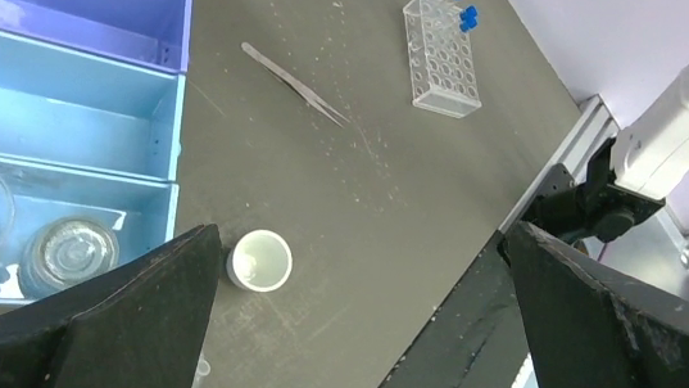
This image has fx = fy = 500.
Seen from the camera, the small white cup at 259,261 lies at a depth of 391mm.
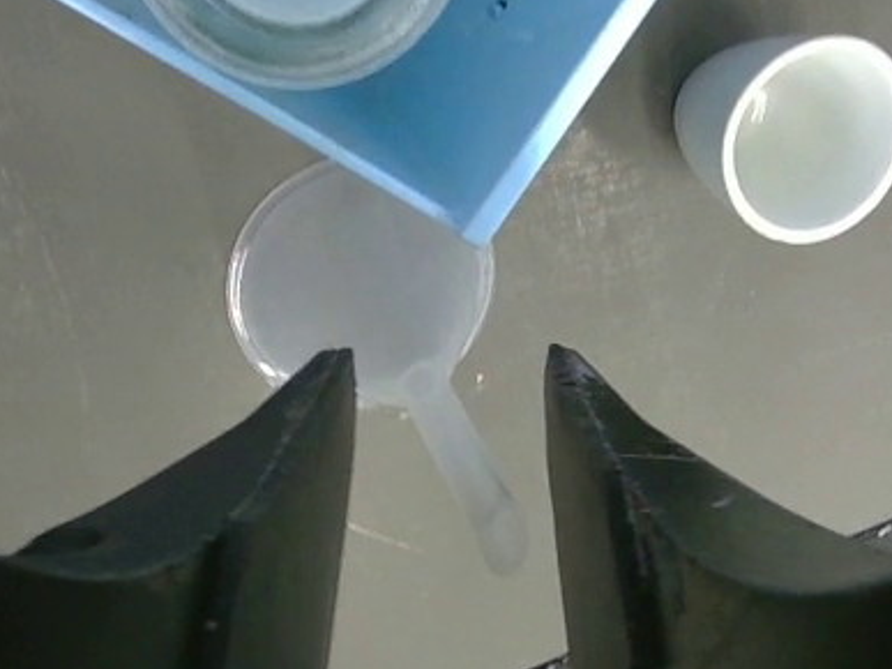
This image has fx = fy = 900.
Seen from the camera, the small white cup at 789,125 lies at a depth of 217mm.
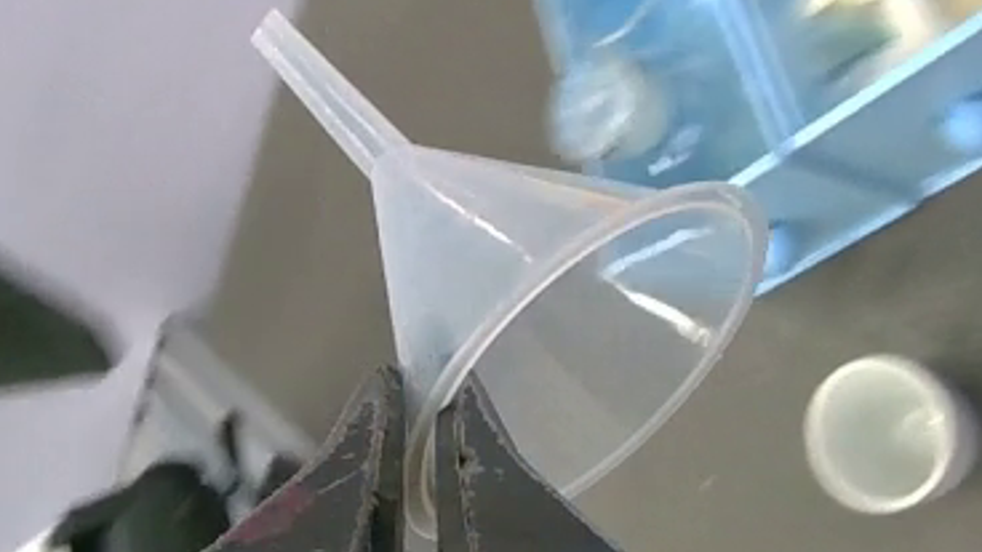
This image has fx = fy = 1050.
Seen from the camera, the small white round cup at 889,433 lies at a depth of 332mm.
